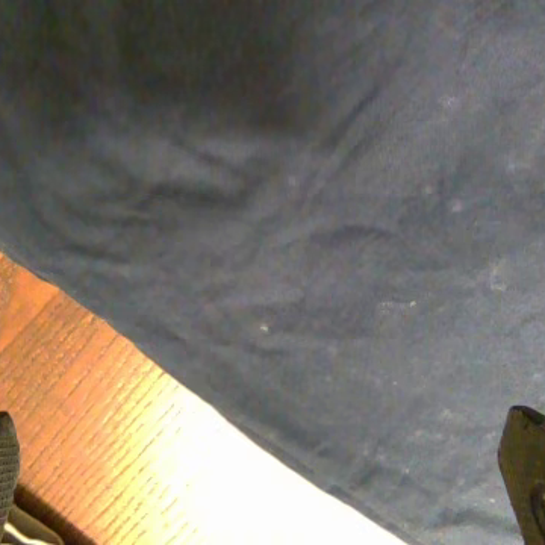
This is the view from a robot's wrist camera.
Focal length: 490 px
Relative to where the gripper currently aims, the navy garment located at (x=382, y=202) lies 1.8 inches to the right and 0.8 inches up.
Along the tool axis, the navy garment sits beyond the tool tip by 4.0 inches.
